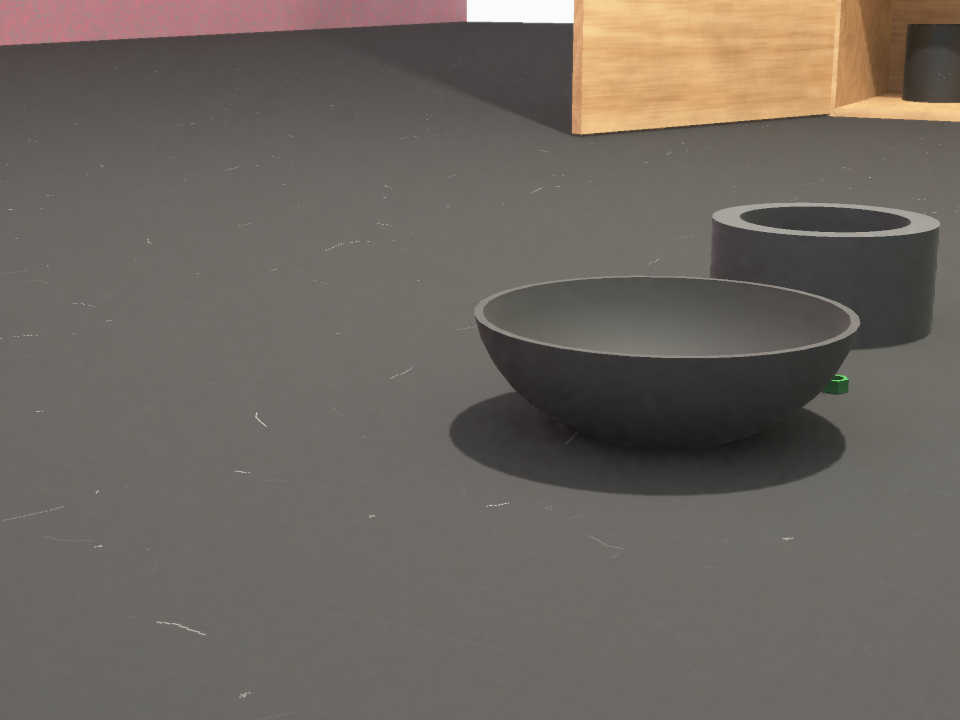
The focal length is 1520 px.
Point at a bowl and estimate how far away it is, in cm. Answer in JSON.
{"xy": [665, 326], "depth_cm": 58.6}
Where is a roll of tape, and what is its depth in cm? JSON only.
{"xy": [837, 261], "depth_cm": 64.1}
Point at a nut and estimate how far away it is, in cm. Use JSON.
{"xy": [837, 385], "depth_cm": 57.7}
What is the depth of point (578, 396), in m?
0.484
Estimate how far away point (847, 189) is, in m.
1.138
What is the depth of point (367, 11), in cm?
487.9
